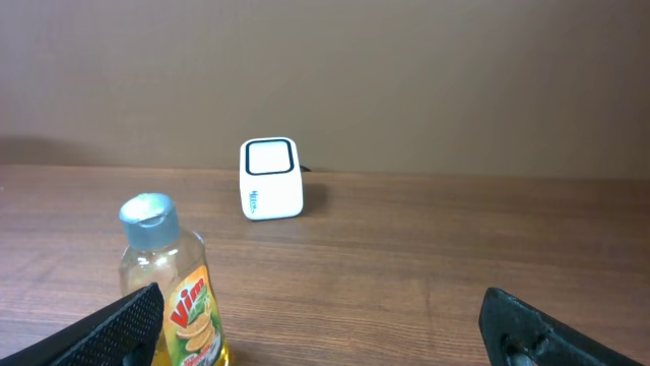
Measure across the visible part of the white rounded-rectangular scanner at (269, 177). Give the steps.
Real size ≈ 8.7 cm
Edge pixels: (240, 180), (300, 175)
Size in the image = √((300 - 240)² + (180 - 175)²) = 60 px
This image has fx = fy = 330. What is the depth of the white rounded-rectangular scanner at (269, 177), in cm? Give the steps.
Distance from the camera = focal length × real size / size in the image = 330 × 8.7 / 60 = 47.8 cm
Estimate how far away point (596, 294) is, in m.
0.343
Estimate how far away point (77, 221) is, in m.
0.502
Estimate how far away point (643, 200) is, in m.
0.518
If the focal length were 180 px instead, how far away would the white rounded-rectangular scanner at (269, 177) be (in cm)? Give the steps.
Distance from the camera = focal length × real size / size in the image = 180 × 8.7 / 60 = 26.1 cm
